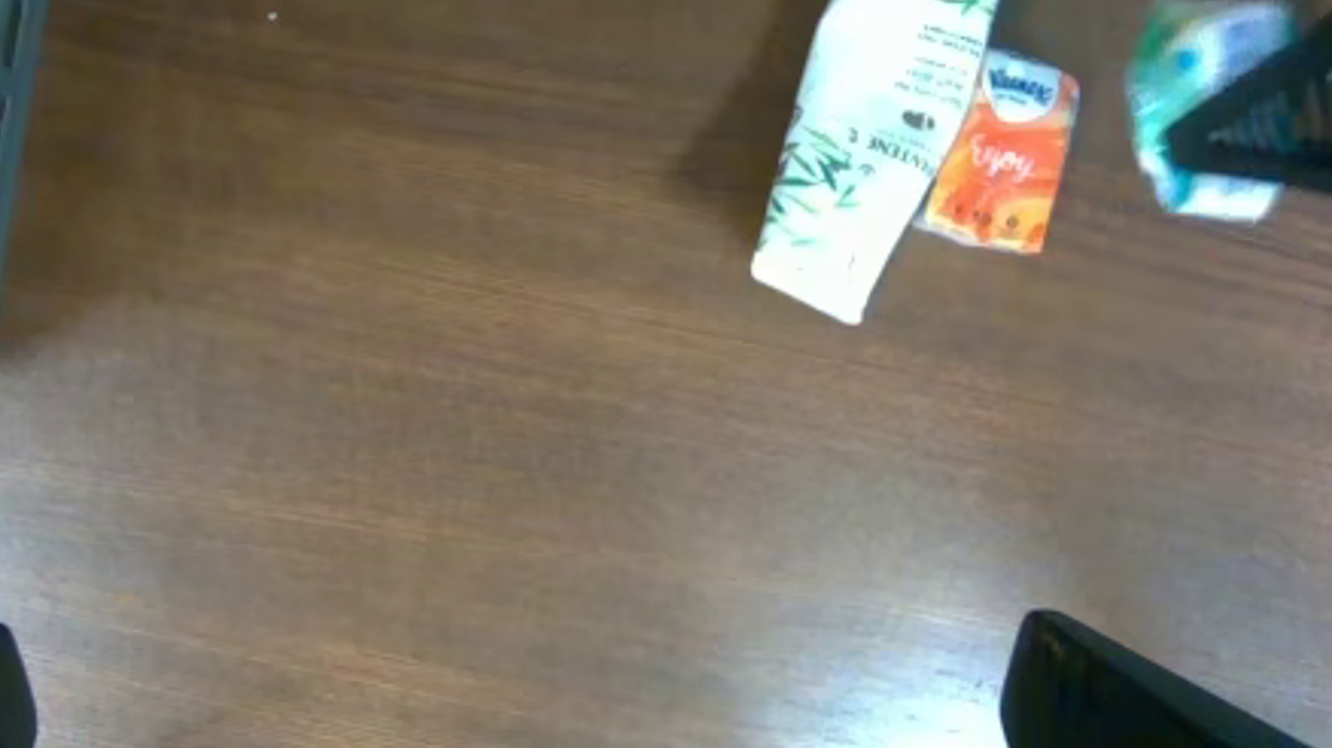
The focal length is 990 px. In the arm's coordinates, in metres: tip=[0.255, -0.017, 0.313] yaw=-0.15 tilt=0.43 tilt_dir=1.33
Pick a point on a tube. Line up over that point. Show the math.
Tube: at (910, 13)
Spot straight below the gripper: (491, 385)
Gap right in the picture ~ 0.163 m
Gap up in the picture ~ 0.150 m
Picture right, in the arm's axes = (cos(yaw), sin(yaw)) = (cos(-0.15), sin(-0.15)) = (0.989, -0.149)
Picture up, in the arm's axes = (-sin(yaw), cos(yaw)) = (0.149, 0.989)
Move = gap right * picture right + gap up * picture up = 0.163 * (0.989, -0.149) + 0.150 * (0.149, 0.989) = (0.184, 0.124) m
Goal = tip + move = (0.255, -0.017) + (0.184, 0.124) = (0.439, 0.107) m
Length of the move = sqrt(0.184**2 + 0.124**2) = 0.222 m
Already lined up (within 0.02 m)? 0.222 >= 0.02, so no
